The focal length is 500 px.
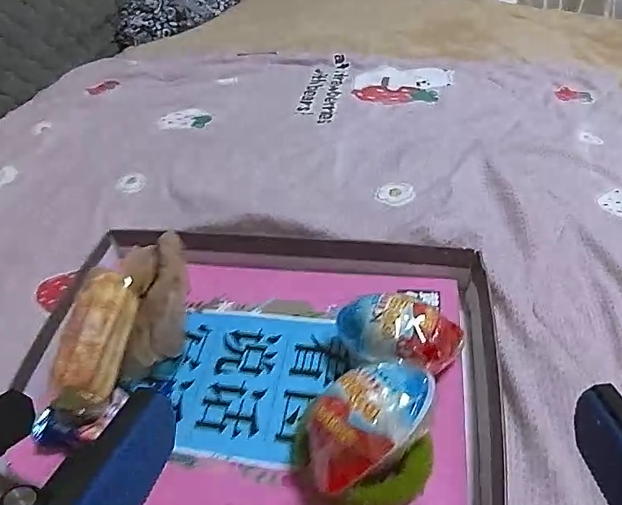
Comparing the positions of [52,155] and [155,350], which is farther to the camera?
[52,155]

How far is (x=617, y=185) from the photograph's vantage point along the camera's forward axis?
0.447 m

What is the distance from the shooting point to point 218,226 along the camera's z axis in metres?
0.426

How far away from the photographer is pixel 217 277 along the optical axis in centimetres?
39.0

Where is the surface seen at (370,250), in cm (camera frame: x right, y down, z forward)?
(4.4, -0.1, 37.1)

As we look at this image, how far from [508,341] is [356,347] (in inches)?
4.32

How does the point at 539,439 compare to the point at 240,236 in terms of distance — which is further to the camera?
the point at 240,236

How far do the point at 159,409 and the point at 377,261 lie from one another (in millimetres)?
277

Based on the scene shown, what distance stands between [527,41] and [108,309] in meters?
0.969

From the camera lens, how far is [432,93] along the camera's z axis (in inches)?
25.16

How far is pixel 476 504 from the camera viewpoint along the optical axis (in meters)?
0.230

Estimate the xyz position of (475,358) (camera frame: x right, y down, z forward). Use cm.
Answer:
(10.4, 6.8, 30.2)

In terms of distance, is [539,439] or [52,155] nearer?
[539,439]

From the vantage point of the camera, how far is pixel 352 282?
14.70 inches

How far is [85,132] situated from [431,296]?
50.4 cm

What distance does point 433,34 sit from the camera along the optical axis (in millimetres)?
935

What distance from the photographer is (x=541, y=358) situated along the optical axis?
0.990 ft
